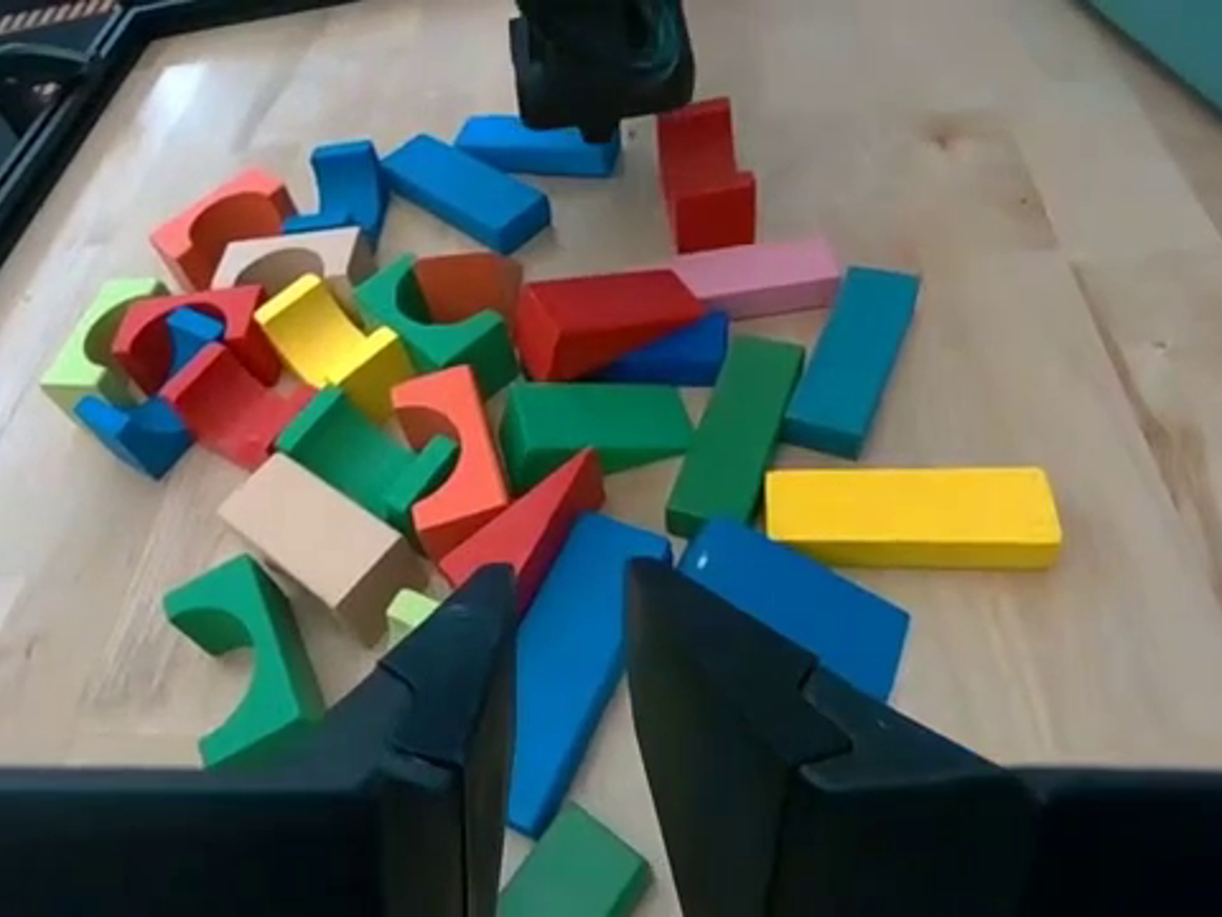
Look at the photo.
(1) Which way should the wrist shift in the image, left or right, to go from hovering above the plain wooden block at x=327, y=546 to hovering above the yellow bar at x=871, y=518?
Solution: right
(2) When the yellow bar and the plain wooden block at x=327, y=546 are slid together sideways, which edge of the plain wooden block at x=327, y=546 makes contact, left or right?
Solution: right
